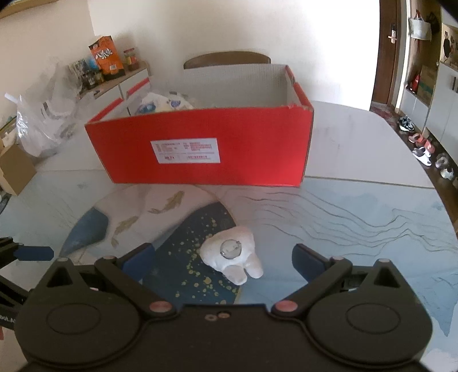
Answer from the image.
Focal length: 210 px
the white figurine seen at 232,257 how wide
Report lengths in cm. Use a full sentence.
The white figurine seen at 232,257 has a width of 4.4 centimeters.
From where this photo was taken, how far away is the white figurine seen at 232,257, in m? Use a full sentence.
The white figurine seen at 232,257 sits 0.179 meters from the camera.
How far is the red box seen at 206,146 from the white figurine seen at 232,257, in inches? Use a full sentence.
The distance from the red box seen at 206,146 to the white figurine seen at 232,257 is 4.9 inches.
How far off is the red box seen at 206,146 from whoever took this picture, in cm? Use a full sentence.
The depth of the red box seen at 206,146 is 23.2 centimeters.
